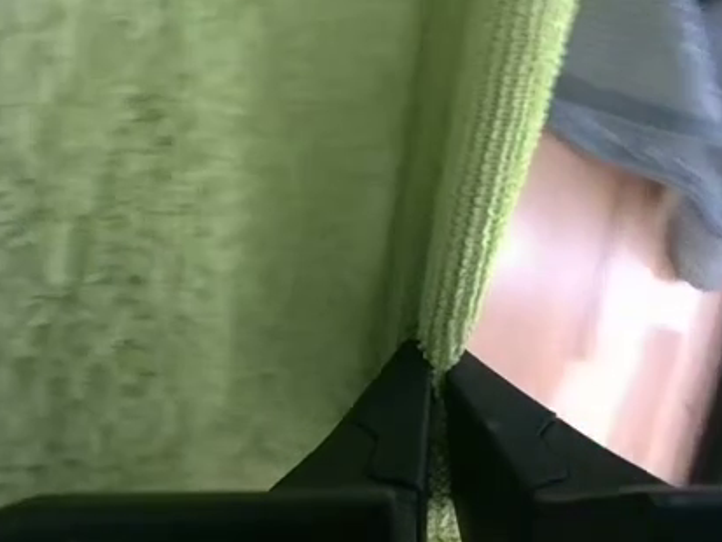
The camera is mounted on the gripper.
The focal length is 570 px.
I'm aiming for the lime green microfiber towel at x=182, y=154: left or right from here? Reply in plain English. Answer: Horizontally, the lime green microfiber towel is offset from the gripper to the left.
